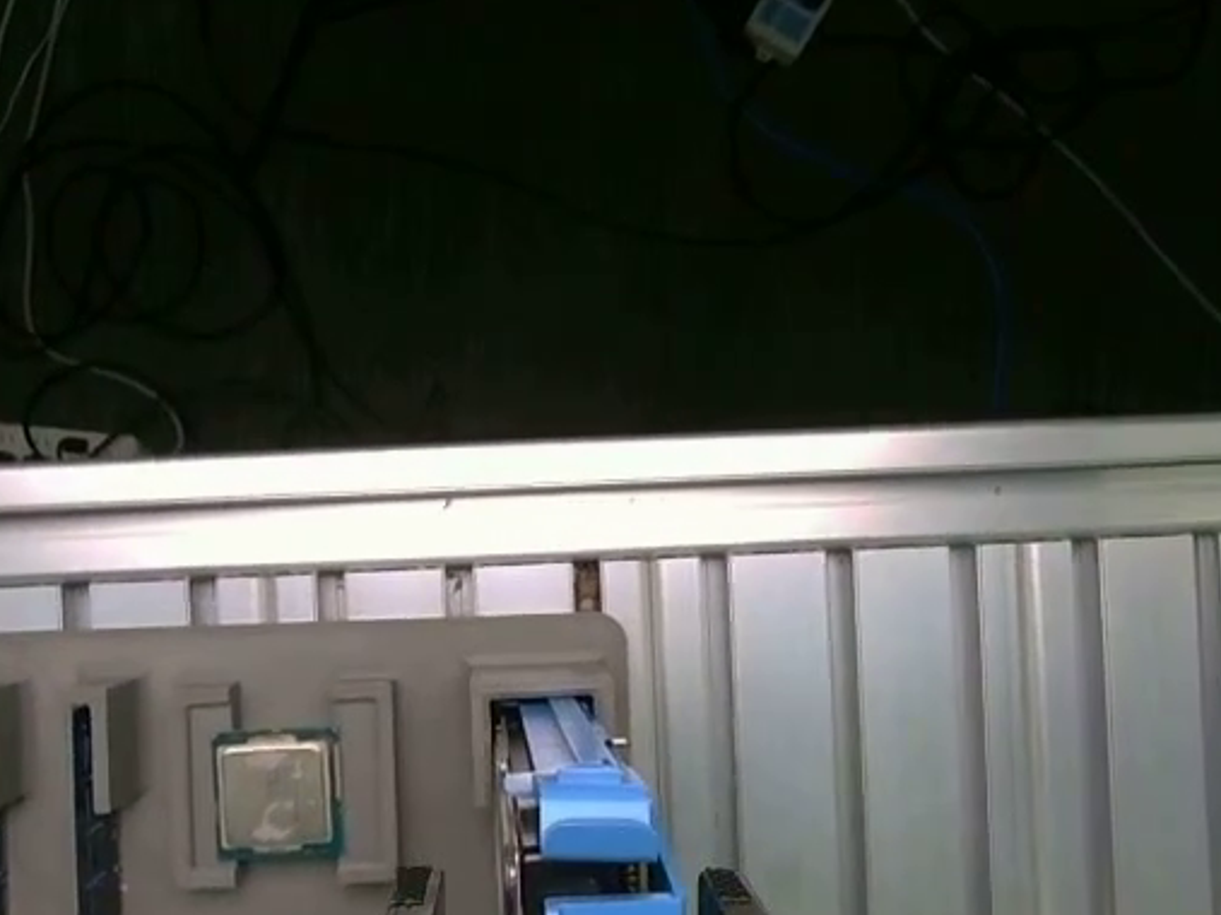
Input: the processor chip how wide
Output: About 34 mm
Input: How far does the camera sit from the processor chip?
Output: About 276 mm
